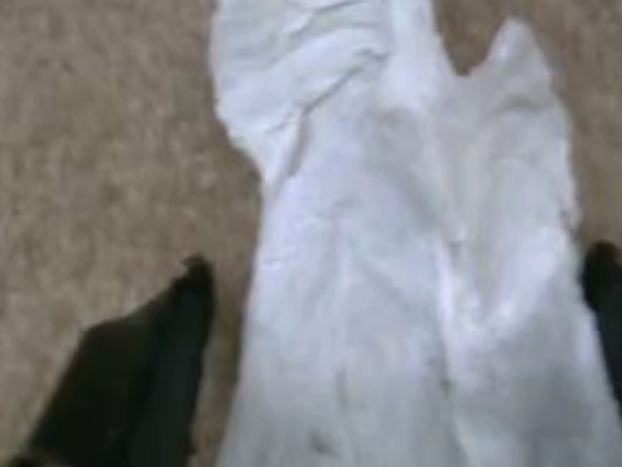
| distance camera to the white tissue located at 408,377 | 13cm |
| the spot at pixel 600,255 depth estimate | 12cm |
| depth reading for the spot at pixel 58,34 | 16cm |
